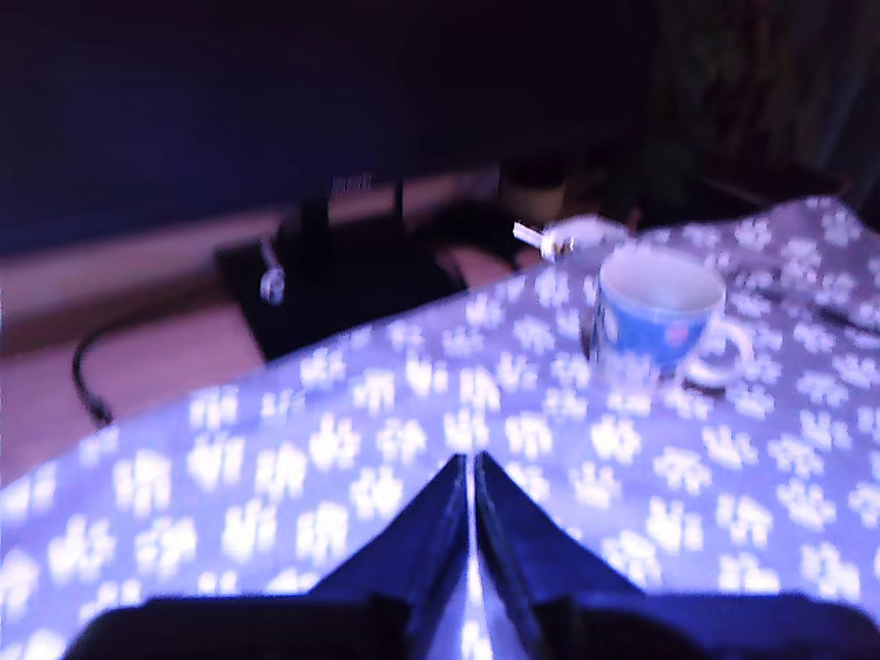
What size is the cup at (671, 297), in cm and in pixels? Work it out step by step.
Physical span ≈ 9.6 cm
Edge pixels: (671, 250), (671, 382)
Span in pixels = 382 − 250 = 132 px
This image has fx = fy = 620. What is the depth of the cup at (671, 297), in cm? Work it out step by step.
Distance = focal length × physical span ÷ span in pixels = 620 × 9.6 ÷ 132 = 45.1 cm
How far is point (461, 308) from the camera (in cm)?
50.3
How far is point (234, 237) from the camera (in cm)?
57.1
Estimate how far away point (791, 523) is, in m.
0.367
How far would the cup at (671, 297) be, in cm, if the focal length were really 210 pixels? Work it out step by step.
Distance = focal length × physical span ÷ span in pixels = 210 × 9.6 ÷ 132 = 15.3 cm
